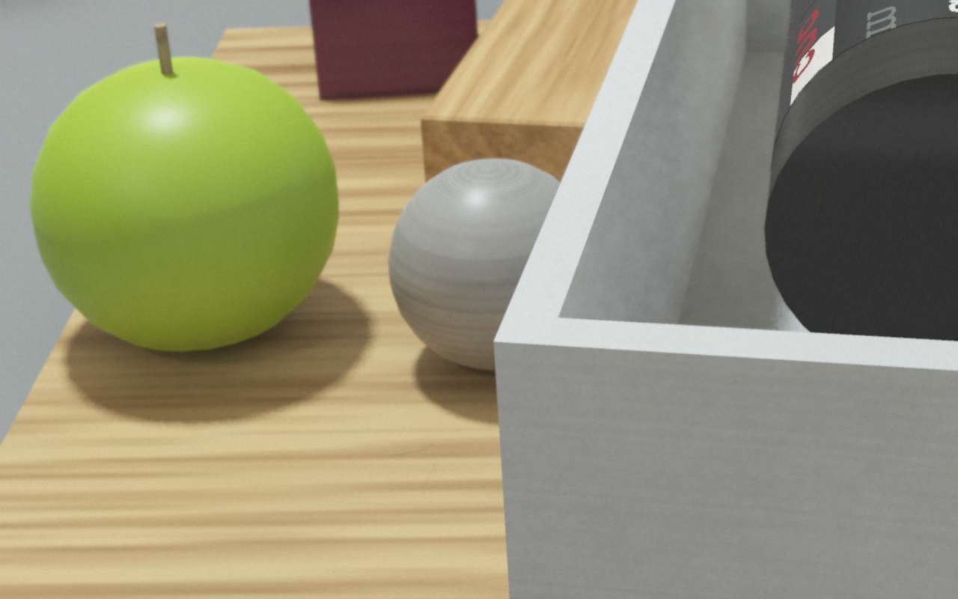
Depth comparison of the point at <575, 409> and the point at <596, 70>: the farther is the point at <596, 70>.
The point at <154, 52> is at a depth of 54 cm.
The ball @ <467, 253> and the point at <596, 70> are 11 cm apart.
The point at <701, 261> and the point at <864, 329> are 15 cm apart.
